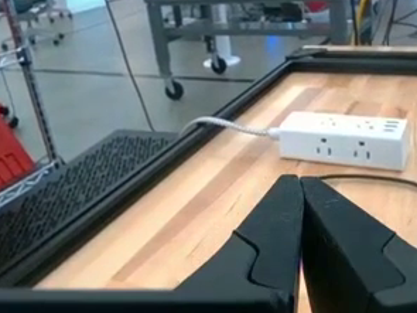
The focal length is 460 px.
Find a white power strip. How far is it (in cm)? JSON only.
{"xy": [344, 137], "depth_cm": 46.5}
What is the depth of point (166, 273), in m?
0.36
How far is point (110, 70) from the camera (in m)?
3.41
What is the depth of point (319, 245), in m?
0.08
